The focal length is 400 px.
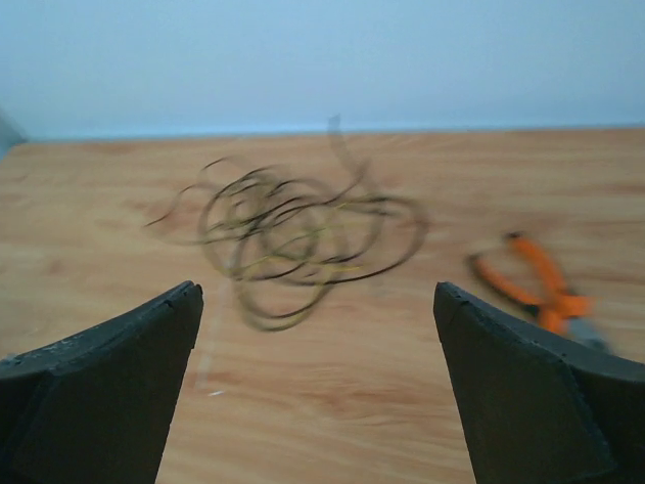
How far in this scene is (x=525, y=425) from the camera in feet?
0.275

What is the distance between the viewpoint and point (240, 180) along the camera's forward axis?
0.529 metres

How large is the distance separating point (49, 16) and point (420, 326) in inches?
24.04

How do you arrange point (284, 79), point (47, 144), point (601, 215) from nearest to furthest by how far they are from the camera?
1. point (601, 215)
2. point (284, 79)
3. point (47, 144)

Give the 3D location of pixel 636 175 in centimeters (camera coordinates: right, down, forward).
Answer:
(31.7, -6.7, 40.0)

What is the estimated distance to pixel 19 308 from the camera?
48.7 centimetres

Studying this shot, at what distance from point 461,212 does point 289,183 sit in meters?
0.211

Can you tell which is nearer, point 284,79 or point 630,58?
point 630,58

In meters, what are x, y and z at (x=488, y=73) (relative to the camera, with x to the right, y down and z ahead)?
(0.189, -0.193, 0.451)

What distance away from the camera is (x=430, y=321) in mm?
361

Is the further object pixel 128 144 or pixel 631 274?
pixel 128 144

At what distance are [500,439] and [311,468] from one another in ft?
0.856

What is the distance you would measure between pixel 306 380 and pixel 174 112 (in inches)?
18.53

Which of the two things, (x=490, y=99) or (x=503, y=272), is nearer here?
(x=503, y=272)

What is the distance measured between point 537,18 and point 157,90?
1.641 ft

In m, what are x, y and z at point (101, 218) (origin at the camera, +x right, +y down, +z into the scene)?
(-0.310, -0.033, 0.551)

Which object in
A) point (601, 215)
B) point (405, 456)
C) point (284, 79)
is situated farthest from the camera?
point (284, 79)

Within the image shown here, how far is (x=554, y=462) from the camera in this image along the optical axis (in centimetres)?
7.4

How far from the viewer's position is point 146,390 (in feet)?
0.336

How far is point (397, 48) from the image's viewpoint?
17.83 inches

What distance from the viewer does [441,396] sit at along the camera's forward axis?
32.3 cm

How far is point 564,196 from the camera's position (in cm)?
40.4

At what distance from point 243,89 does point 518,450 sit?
553 mm
